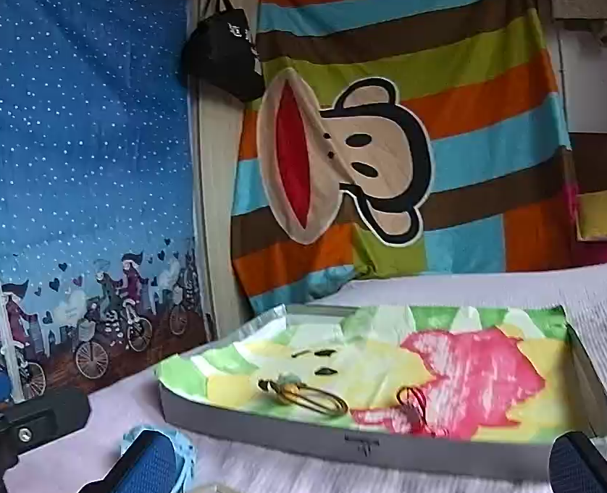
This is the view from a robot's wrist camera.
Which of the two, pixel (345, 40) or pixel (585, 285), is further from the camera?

pixel (345, 40)

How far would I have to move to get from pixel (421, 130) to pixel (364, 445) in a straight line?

156.2 cm

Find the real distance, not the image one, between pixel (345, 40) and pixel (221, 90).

57.7 cm

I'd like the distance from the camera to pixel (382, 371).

41.6 cm

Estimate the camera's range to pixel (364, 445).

26.4 cm

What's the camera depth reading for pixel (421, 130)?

165.3 cm

